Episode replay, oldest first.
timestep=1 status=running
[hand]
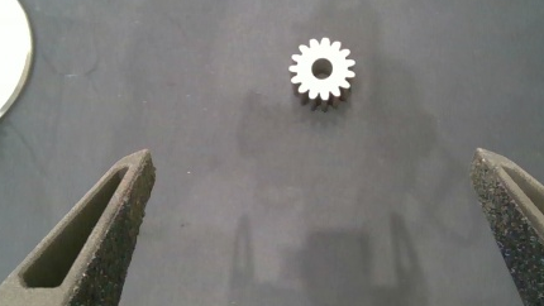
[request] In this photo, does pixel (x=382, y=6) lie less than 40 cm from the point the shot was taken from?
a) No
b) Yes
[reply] b
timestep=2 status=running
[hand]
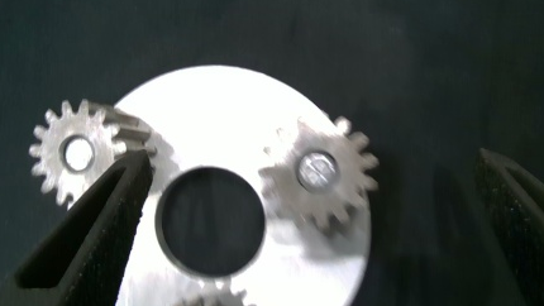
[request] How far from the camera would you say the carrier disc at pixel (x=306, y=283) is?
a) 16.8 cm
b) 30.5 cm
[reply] a
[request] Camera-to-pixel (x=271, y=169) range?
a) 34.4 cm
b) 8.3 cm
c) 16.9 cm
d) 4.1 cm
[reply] c
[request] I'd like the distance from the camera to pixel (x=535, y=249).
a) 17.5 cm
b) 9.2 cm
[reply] b
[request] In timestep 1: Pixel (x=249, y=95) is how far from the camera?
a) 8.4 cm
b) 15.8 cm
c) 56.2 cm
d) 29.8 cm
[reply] d
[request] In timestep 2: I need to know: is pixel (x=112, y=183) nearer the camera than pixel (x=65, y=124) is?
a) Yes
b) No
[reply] a
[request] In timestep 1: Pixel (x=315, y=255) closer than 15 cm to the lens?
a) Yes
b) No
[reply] b
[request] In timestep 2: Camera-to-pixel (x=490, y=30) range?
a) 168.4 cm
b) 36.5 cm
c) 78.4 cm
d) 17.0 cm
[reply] d
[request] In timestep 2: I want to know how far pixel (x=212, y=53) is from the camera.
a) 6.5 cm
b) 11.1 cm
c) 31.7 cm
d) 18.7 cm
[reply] d
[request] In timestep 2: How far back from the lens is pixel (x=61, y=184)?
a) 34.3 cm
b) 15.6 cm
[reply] b
